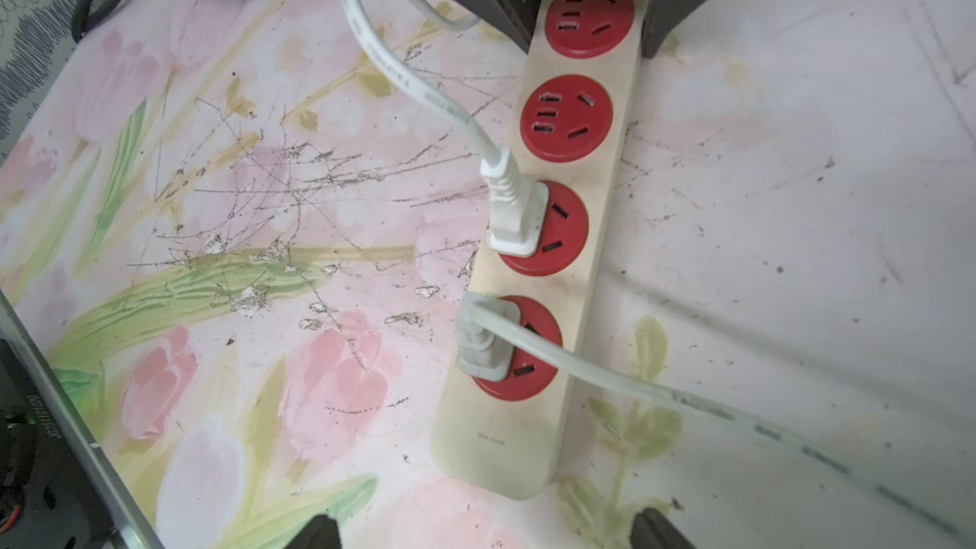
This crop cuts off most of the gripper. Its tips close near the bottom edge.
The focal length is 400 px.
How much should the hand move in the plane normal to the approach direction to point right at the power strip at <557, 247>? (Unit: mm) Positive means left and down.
-30, -37
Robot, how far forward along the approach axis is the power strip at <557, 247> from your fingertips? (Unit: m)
0.089
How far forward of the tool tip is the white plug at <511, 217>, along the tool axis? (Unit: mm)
79
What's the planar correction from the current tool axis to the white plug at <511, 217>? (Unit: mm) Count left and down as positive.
-10, -51
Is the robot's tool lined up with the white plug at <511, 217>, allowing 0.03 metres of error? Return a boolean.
False
